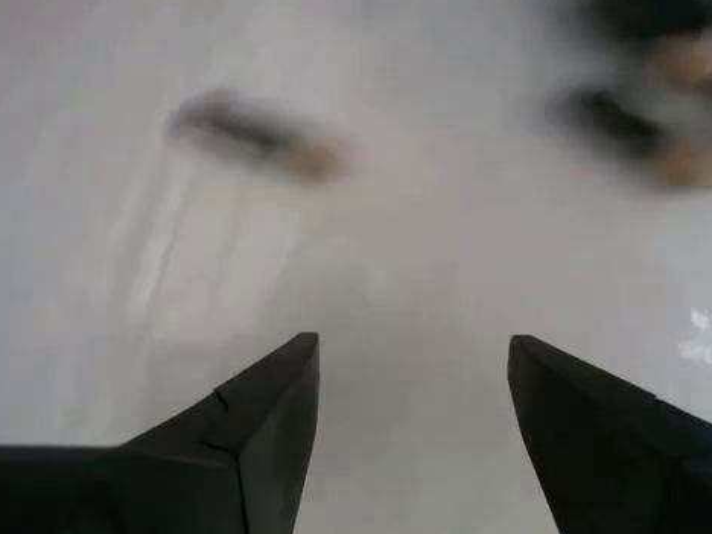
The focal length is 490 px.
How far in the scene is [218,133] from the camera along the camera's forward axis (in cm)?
14.1

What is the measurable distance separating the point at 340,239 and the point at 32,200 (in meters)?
0.09

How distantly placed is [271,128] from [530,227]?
82 mm

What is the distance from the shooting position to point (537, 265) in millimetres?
148

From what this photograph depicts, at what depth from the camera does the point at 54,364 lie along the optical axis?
5.22 inches

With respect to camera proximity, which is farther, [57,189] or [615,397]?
[57,189]

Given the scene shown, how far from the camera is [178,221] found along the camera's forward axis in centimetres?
13.9

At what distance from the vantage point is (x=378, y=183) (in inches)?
5.71

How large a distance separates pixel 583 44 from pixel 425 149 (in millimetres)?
63

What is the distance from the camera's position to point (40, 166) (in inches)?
5.35

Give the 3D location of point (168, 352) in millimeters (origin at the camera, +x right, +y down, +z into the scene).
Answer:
(-52, 24, 136)

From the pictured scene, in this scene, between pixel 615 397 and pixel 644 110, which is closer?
pixel 615 397

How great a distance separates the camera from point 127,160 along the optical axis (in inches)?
5.45

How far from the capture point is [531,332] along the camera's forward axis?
146 millimetres

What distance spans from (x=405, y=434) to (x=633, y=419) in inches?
3.25

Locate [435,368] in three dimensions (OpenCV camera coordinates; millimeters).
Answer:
(23, 30, 143)

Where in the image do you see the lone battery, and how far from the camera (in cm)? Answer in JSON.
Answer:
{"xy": [250, 134], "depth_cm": 14.2}
